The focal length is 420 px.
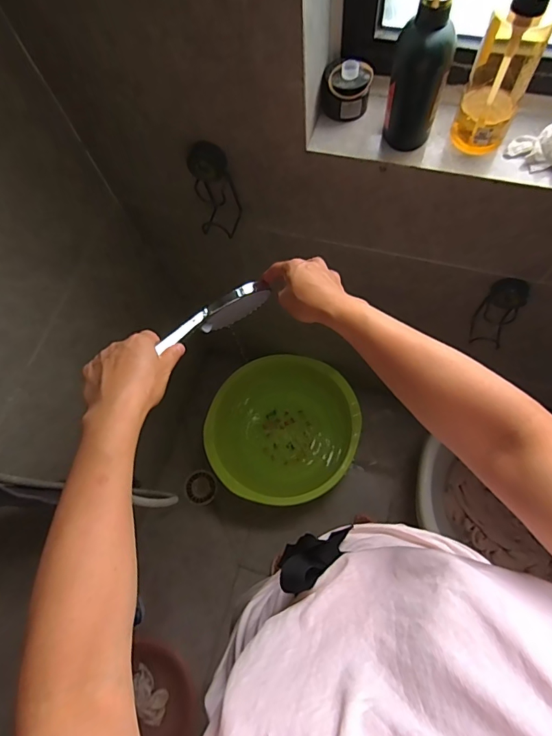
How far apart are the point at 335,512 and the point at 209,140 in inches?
41.98

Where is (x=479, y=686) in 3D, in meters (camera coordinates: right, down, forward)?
(0.098, 0.154, 0.204)

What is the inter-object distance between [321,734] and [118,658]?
144mm

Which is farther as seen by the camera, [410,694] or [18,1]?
[18,1]

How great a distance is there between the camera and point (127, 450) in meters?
0.35

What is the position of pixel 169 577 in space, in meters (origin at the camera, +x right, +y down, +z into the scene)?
(-0.315, 0.616, 1.251)

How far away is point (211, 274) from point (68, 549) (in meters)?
0.76

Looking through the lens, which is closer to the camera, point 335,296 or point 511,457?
point 511,457

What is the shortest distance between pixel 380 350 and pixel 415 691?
248 millimetres

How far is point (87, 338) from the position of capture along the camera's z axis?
860 mm

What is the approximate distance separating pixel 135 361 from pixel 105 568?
0.586ft

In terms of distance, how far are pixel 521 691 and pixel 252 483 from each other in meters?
1.17

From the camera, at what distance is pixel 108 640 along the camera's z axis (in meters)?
0.29

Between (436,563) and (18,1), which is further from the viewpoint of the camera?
(18,1)

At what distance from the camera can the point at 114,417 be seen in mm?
352

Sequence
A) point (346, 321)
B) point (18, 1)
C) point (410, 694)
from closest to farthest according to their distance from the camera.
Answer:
point (410, 694) < point (346, 321) < point (18, 1)

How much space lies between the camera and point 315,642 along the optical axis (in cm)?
32.5

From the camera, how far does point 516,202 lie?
1.829 ft

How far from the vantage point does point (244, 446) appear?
1.33 meters

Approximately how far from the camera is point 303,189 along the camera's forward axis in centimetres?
66.2

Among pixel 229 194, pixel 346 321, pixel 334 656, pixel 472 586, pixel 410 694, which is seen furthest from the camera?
pixel 229 194

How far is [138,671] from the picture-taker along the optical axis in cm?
118.0

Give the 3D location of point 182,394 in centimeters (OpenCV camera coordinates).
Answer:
(-31.7, 9.0, 143.3)
